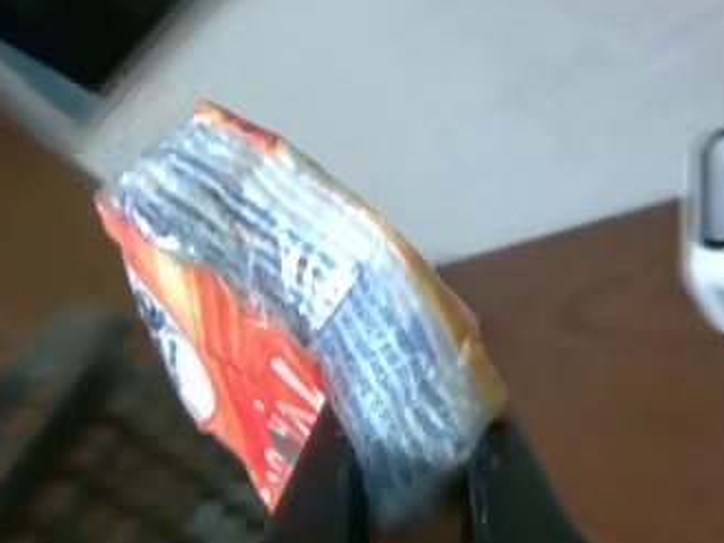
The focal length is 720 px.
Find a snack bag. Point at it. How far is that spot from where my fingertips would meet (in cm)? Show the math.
Where the fingertips would meet: at (397, 456), depth: about 9.5 cm
Snack bag: at (300, 308), depth: about 8.9 cm
Ahead = object depth - fingertip depth = 8.9 - 9.5 = -0.6 cm
Right of the fingertips: about -1.2 cm
Down from the fingertips: about -2.1 cm
Straight-line distance = sqrt(ahead^2 + right^2 + down^2) = sqrt((-0.6)^2 + (-1.2)^2 + (-2.1)^2) = 2.5 cm
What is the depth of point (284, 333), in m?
0.091
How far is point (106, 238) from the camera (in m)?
0.955
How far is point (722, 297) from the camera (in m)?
0.421
